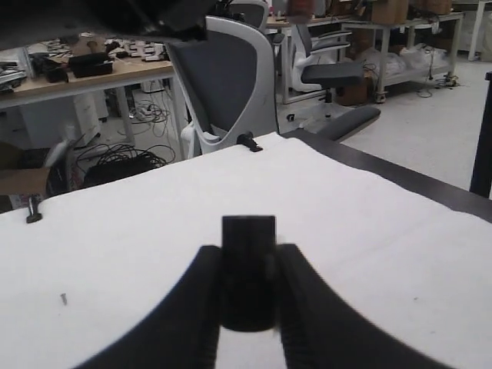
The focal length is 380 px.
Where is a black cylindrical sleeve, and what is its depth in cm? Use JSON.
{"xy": [247, 234], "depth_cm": 11.3}
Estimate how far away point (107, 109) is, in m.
3.545
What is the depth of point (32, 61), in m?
1.829
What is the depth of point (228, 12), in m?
2.049
